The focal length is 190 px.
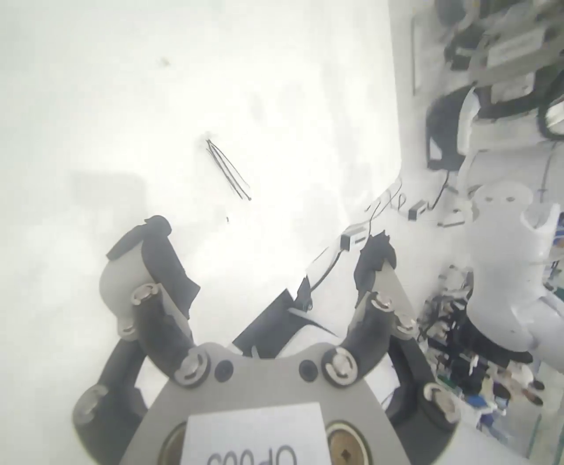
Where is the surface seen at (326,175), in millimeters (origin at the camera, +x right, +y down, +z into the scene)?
(119, -120, 422)

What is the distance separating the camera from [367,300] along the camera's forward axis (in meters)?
0.08

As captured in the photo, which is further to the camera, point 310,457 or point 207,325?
point 207,325

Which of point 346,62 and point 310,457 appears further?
point 346,62

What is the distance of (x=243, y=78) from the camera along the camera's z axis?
0.29 metres

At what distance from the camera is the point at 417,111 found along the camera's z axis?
1.71 metres

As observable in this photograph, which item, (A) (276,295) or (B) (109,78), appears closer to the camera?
(B) (109,78)

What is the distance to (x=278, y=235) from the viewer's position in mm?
387

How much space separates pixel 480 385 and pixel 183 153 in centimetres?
563.0

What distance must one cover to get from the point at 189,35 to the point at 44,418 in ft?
1.67

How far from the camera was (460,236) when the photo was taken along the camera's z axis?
313.6 centimetres

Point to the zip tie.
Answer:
(228,171)

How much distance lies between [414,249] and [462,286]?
1706mm

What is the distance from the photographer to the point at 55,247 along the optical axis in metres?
0.22

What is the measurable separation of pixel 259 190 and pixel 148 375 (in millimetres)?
338

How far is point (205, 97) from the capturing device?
26.7 cm

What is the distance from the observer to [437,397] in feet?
0.21

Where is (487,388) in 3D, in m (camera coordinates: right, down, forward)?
(3.863, 2.815, 3.505)
